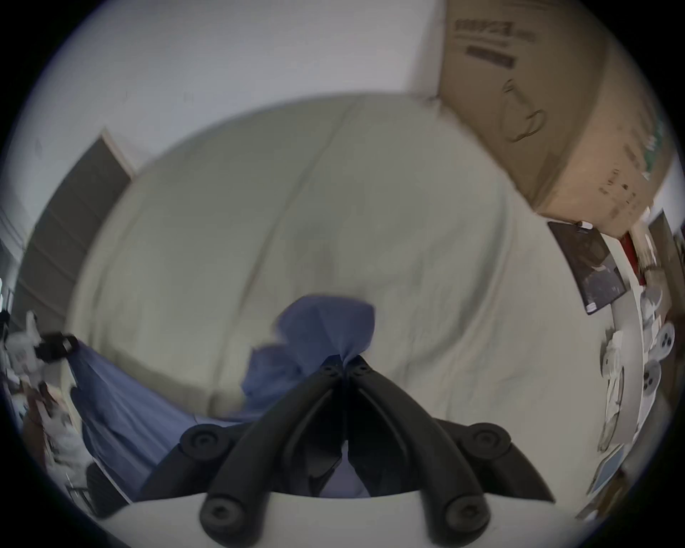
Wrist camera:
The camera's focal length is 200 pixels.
How far away does point (232,156) sit from the point where this was shot?
(A) 11.2 cm
(B) 20.4 cm
(C) 6.2 cm
(D) 37.0 cm
Answer: D
Which of these two is further from the camera: point (480,417), point (419,416)?
(A) point (419,416)
(B) point (480,417)
Answer: B
Compare the depth of point (181,334) and point (432,381); which is closer to the camera?
(A) point (432,381)
(B) point (181,334)
Answer: A
